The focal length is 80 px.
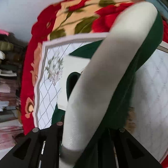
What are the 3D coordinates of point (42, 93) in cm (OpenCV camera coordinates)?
(-15.8, 3.5, 27.9)

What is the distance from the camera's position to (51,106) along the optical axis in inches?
9.94

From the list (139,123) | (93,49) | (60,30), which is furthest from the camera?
(60,30)

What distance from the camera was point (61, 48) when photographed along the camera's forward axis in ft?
0.861

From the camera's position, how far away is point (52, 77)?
265 mm

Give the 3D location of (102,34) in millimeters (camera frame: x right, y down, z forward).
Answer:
(57, -148, 203)

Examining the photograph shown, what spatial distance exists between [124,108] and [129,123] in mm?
44

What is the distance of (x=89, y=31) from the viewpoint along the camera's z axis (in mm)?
224

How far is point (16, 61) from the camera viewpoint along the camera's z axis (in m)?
1.152

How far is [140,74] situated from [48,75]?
29.2 cm

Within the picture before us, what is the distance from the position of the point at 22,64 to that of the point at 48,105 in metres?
1.588

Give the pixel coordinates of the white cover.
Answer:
(47, 93)

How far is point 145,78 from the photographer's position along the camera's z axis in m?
0.153

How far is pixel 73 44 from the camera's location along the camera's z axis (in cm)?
24.3

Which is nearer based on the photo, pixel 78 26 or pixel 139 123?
pixel 139 123

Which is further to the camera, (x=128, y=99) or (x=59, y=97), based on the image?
(x=59, y=97)

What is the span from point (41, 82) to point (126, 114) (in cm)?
30.8

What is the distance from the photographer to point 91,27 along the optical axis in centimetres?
22.3
